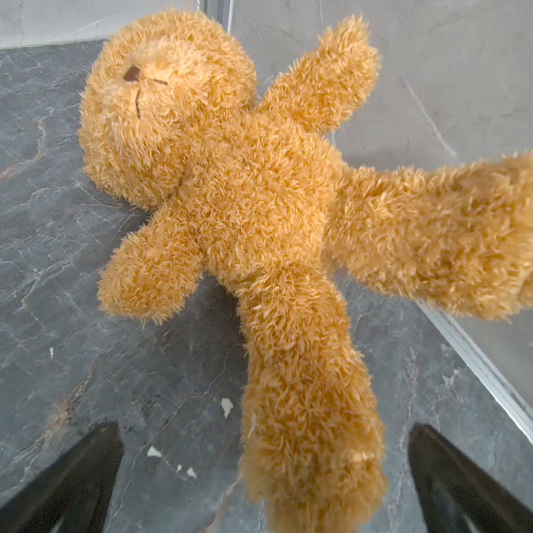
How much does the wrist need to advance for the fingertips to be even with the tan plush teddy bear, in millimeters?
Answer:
54
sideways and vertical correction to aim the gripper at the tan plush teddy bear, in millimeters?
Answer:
right by 89, up by 42
